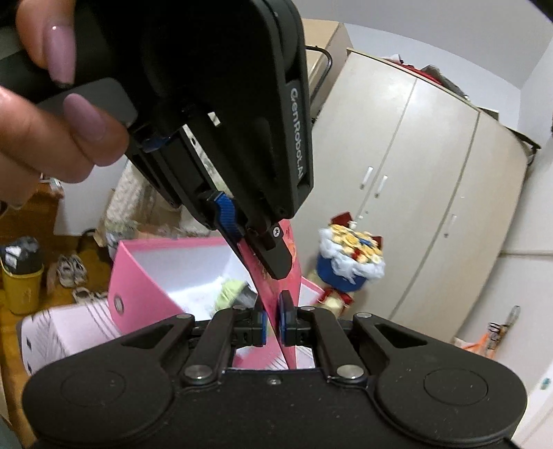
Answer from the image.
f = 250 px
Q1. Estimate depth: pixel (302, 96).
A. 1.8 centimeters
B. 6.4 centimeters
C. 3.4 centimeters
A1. B

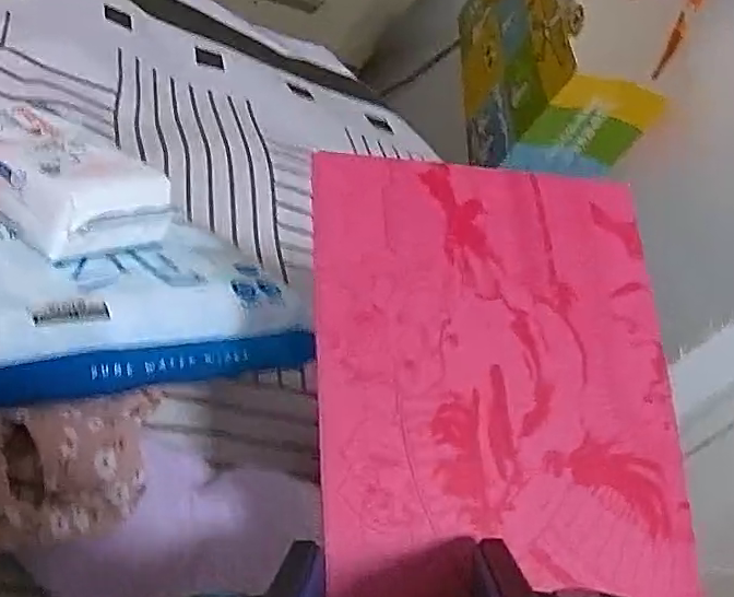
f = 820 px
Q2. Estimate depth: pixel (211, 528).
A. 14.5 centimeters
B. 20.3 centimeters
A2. B

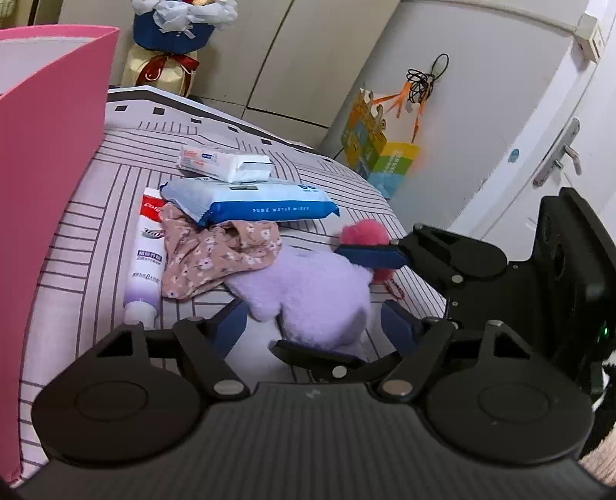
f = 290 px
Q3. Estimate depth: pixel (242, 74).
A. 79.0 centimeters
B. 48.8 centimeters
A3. A

